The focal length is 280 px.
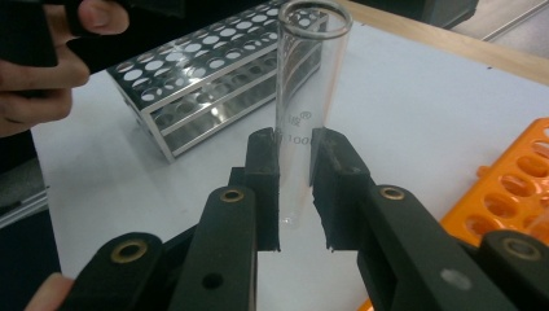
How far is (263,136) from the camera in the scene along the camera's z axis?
0.320 feet

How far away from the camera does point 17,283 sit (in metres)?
0.263

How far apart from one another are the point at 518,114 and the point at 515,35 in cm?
197.0

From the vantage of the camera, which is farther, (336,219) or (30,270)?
(30,270)

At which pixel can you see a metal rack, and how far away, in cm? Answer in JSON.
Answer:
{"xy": [214, 71], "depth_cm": 27.2}

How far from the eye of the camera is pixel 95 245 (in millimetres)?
241

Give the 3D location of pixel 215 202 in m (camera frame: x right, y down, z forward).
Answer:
(-0.015, 0.012, 0.070)

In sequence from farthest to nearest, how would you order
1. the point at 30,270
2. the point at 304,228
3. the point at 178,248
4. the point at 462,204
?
the point at 30,270, the point at 304,228, the point at 462,204, the point at 178,248

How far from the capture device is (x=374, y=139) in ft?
0.948

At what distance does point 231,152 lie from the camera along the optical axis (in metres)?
0.298

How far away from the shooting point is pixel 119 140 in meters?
0.330

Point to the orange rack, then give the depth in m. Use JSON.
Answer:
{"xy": [517, 188], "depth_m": 0.182}

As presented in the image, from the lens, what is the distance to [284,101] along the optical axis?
7.7 cm

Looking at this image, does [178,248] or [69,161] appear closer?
[178,248]

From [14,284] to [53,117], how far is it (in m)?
0.186

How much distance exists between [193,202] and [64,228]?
121 millimetres

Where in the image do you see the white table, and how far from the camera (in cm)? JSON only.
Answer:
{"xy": [414, 110], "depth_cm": 31.1}

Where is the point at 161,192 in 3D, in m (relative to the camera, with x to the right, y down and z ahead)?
(-0.109, 0.036, 0.272)

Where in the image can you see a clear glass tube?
(302, 97)

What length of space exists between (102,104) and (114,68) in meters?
0.110

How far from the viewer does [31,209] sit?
113.1 centimetres
